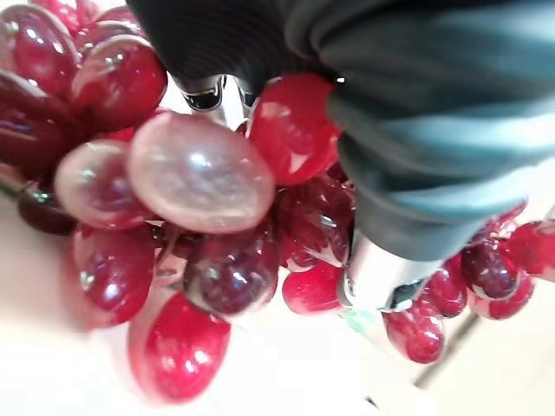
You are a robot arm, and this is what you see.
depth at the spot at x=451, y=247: 6.1 centimetres
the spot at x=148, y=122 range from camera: 7.0 centimetres
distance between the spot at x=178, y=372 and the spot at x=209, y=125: 6.8 centimetres
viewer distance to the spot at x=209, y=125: 7.1 centimetres
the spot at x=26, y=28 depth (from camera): 7.3 centimetres
